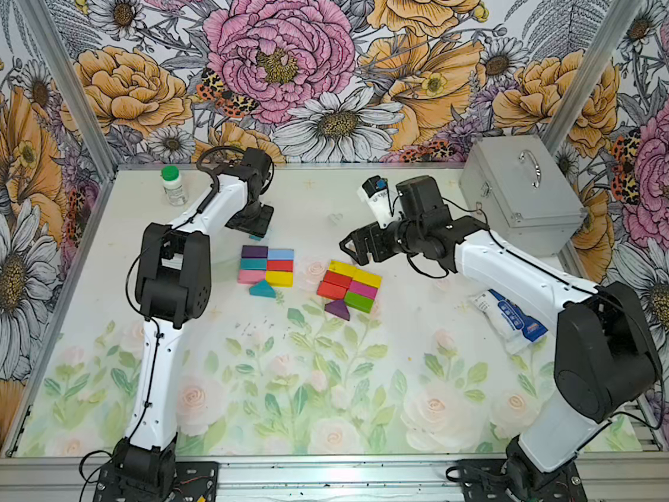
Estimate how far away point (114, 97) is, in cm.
110.8
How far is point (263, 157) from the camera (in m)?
0.919
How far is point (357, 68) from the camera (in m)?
1.048
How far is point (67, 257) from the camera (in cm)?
107.3
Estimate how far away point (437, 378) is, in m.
0.874
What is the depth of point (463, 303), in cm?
97.7
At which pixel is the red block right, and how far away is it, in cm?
(340, 280), 100.2 cm
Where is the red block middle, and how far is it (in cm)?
(325, 289), 98.5 cm
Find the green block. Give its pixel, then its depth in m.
(352, 300), 0.978 m
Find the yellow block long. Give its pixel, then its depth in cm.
(359, 275), 101.9 cm
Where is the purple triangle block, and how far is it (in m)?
(337, 308), 0.950 m
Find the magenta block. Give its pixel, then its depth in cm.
(358, 287), 98.9 cm
